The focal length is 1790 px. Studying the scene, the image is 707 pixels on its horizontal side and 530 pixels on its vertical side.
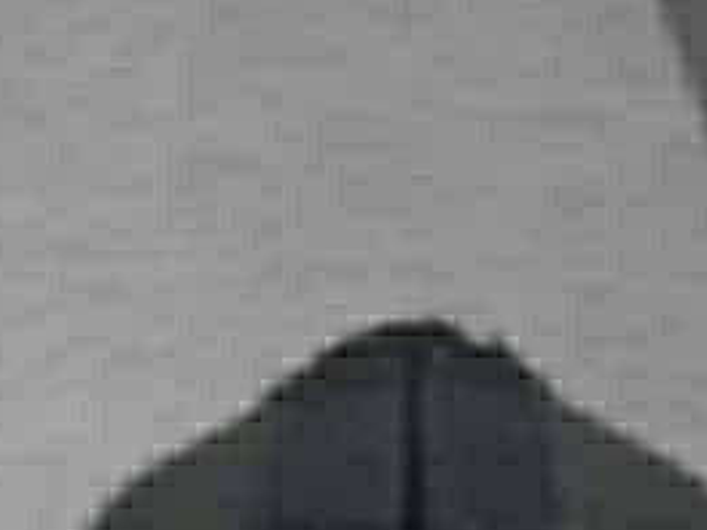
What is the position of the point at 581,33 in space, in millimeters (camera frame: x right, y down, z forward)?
(330, -334, 2574)

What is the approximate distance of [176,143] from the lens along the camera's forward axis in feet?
7.17

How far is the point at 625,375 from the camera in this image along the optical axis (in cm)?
190.9

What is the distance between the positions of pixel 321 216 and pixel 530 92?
0.45 m

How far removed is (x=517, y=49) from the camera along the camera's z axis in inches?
98.72

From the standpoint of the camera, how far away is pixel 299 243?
2042mm

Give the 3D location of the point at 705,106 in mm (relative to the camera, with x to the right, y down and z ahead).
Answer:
(484, -219, 2446)

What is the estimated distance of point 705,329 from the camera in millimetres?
1996

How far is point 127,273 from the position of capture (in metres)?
1.95

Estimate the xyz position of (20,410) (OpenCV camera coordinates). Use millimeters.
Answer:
(-323, 141, 1750)

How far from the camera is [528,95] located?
2.40 meters

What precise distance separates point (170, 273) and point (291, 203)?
209 mm

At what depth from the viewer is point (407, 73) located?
7.898 feet

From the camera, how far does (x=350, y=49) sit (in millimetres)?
2444
